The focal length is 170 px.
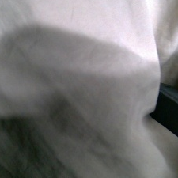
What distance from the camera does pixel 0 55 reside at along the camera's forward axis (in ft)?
0.22

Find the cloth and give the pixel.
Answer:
(65, 93)

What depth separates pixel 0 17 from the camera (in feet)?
0.21

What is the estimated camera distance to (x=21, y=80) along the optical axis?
0.218ft

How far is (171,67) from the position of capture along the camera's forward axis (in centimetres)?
10.4

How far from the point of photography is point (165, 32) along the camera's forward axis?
10.1 centimetres

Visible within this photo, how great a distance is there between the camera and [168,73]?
104mm

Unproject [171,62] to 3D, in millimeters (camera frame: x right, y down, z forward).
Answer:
(44, -14, 103)

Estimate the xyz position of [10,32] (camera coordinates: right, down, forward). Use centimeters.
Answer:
(-3.2, -2.3, 6.6)

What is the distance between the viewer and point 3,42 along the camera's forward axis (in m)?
0.07

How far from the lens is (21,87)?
66 millimetres
